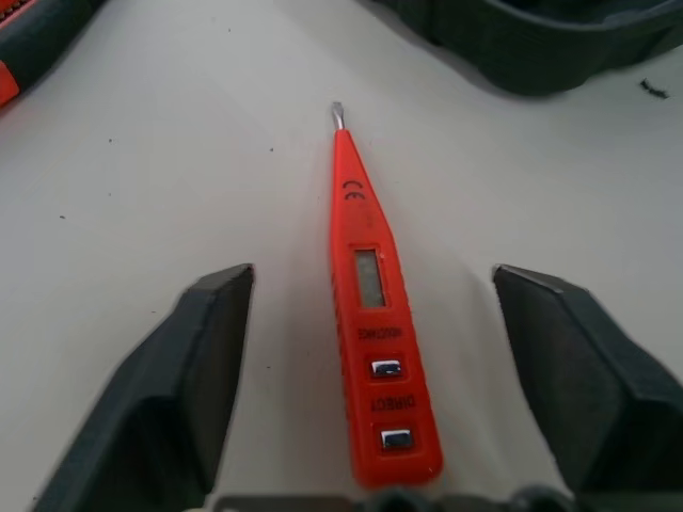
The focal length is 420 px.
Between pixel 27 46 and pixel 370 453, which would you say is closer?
pixel 370 453

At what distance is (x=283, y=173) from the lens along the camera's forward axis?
0.131 m

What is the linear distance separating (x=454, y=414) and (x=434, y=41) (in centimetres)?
13.6

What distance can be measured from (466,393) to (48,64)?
18.0cm

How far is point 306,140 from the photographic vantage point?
139 mm

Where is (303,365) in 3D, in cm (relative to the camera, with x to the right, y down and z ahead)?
(-0.9, 2.5, 9.8)

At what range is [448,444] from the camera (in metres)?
0.091

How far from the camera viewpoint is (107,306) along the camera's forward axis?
4.09 inches

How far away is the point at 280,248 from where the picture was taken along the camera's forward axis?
0.115m

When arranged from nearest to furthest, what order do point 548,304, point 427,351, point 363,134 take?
point 548,304, point 427,351, point 363,134

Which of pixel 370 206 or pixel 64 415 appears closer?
pixel 64 415

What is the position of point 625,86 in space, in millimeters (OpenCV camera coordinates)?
(114, -68, 167)

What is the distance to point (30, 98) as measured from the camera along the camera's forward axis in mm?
150

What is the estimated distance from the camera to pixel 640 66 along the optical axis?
173 mm

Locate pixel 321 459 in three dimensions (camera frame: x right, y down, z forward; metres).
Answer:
(-0.004, 0.043, 0.088)

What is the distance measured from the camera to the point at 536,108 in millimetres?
154

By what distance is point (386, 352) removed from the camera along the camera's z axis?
9.4cm

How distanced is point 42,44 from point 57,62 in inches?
0.50

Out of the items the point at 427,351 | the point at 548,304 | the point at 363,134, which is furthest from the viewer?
the point at 363,134

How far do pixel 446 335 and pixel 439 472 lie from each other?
0.032 m

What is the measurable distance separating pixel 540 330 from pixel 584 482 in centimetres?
2.7

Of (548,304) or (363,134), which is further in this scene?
(363,134)

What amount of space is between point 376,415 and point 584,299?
46 millimetres
